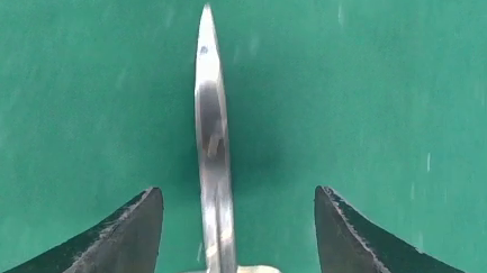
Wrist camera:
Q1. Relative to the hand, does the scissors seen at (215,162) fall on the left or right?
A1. Left

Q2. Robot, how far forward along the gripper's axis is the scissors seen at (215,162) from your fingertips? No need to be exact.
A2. 21 millimeters

